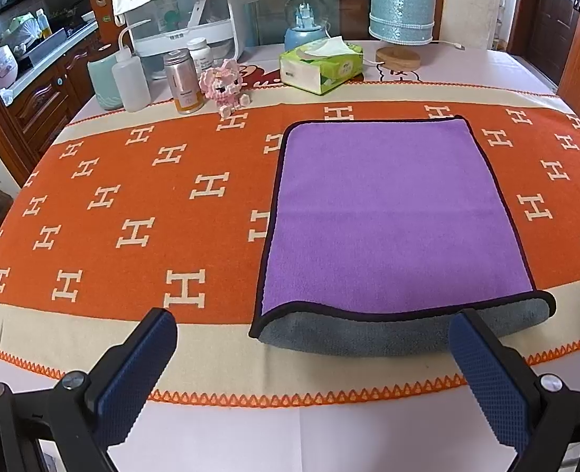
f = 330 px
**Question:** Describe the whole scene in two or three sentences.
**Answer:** A purple cloth with black edging lies on a table covered by an orange and cream patterned tablecloth, with its near edge folded to show a grey underside. Bottles, a jar, a small pink item, a green tissue box and other containers stand along the far side of the table. Dark gripper parts show at the lower left and lower right of the photo.

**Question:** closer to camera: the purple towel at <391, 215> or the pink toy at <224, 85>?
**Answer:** The purple towel.

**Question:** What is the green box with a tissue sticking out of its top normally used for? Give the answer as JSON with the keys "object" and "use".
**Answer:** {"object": "tissue box", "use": "holding and dispensing paper tissues"}

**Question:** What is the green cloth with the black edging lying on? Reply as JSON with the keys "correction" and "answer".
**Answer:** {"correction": "The cloth with the black edging is purple, not green.", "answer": "It is lying on a table covered with an orange, cream and white patterned tablecloth."}

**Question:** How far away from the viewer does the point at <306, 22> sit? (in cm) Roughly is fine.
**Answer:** 58 cm.

